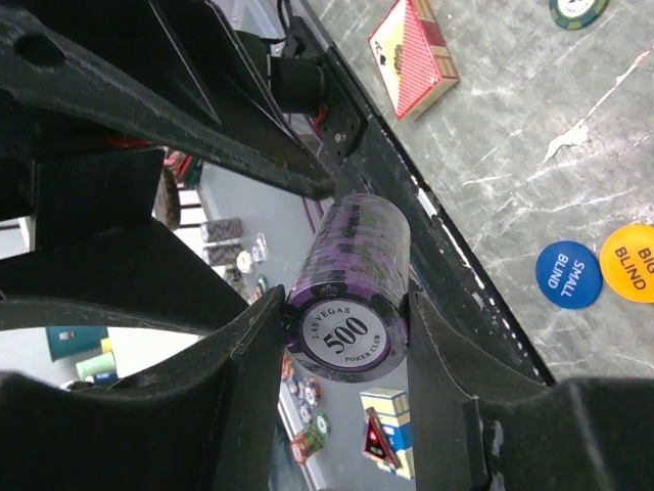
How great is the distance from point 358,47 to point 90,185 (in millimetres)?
372

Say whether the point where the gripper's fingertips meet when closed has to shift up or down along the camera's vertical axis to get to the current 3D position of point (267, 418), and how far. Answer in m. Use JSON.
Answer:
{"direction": "down", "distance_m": 0.022}

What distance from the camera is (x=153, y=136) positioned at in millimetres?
122

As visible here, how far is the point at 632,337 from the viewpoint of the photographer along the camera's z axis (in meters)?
0.270

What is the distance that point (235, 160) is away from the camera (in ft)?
0.415

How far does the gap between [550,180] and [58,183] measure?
0.291 meters

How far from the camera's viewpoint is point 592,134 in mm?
274

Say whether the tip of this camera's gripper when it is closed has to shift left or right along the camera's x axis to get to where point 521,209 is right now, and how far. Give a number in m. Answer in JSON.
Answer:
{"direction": "right", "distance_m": 0.142}

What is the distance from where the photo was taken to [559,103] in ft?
0.949

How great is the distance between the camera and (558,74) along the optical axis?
28.7 centimetres

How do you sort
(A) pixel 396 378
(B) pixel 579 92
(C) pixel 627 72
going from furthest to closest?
1. (A) pixel 396 378
2. (B) pixel 579 92
3. (C) pixel 627 72

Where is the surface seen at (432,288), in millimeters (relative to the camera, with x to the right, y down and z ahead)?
(103, 42, 425)

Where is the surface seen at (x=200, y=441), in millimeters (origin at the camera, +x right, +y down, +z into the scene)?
(-17, 27, 62)

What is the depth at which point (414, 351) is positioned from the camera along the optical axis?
0.301 ft

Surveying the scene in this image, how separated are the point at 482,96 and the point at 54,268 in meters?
0.310

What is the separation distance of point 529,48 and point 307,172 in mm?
255

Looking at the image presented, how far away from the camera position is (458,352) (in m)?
0.088

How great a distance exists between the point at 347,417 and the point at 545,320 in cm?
36.2

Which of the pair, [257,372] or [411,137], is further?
[411,137]

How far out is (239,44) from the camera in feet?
0.497

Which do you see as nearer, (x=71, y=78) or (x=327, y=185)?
(x=71, y=78)

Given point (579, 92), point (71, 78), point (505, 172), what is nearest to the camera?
point (71, 78)

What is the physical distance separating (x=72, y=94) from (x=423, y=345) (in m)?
0.103

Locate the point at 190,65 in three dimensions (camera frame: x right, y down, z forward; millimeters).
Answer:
(-40, -53, 135)

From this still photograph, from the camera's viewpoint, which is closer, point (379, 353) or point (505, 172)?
point (379, 353)

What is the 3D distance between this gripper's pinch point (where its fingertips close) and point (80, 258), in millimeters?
108

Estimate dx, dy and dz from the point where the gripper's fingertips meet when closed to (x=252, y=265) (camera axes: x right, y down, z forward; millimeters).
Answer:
(-142, 19, 688)
